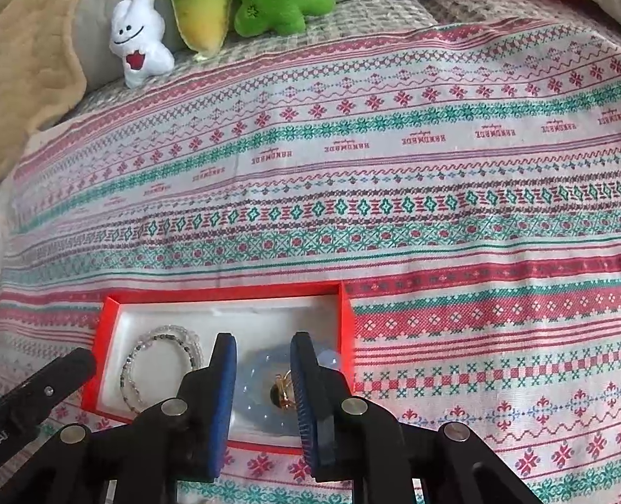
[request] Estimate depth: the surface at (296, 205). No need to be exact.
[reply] 0.29 meters
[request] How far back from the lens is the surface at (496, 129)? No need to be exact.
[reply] 0.27 meters
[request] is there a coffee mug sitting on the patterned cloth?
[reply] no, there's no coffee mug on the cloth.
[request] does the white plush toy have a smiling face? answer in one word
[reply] yes
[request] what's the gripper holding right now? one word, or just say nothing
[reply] nothing
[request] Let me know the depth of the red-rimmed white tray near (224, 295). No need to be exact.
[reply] 0.21 meters
